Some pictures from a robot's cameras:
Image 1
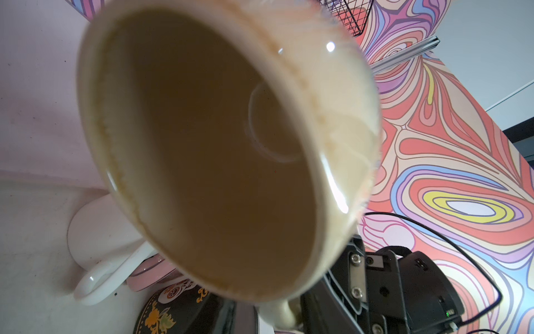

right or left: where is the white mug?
left
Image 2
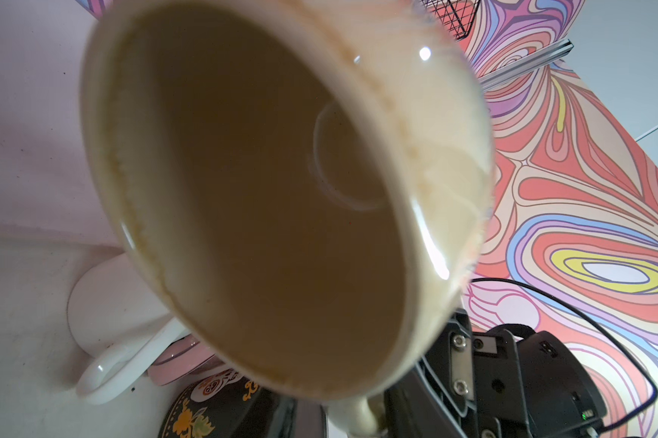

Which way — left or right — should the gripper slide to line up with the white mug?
left
